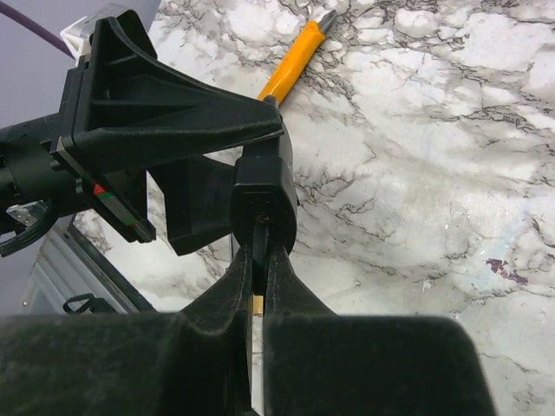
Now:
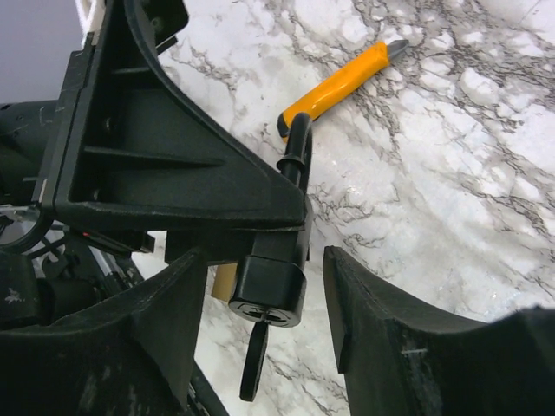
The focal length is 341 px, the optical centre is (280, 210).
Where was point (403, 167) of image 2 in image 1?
[369, 123]
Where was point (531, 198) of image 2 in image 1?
[504, 101]
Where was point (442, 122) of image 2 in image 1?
[392, 67]
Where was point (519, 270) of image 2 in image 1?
[520, 178]
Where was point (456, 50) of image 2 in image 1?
[382, 0]
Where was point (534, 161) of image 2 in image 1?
[494, 66]
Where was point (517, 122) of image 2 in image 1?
[463, 37]
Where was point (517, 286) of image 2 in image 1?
[525, 194]
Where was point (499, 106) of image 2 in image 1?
[440, 30]
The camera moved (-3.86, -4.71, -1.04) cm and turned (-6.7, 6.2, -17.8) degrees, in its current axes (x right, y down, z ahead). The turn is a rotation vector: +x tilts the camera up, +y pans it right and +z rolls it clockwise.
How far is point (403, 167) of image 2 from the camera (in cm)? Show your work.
Match in image 1: (369, 123)
Lens distortion: small
Corrected for the turn = (369, 123) rotated by (6.7, -6.2, 17.8) degrees = (362, 109)
Disparity in y = 109 - 167 = -58 px
Pixels from centre = 109 - 210 = -101 px
Depth = (focal length · move down - pixels from centre · move ahead) / disparity = (341 · (-4.71) - (-101) · (-1.04)) / (-58) = (-1606.11 - 105.04) / (-58) = -1711.15 / (-58) = 29.5 cm
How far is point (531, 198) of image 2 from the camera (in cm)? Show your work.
Match in image 1: (504, 101)
Lens distortion: small
Corrected for the turn = (504, 101) rotated by (6.7, -6.2, 17.8) degrees = (488, 132)
Disparity in y = 132 - 198 = -66 px
Pixels from centre = 132 - 210 = -78 px
Depth = (focal length · move down - pixels from centre · move ahead) / disparity = (341 · (-4.71) - (-78) · (-1.04)) / (-66) = (-1606.11 - 81.12) / (-66) = -1687.23 / (-66) = 25.6 cm
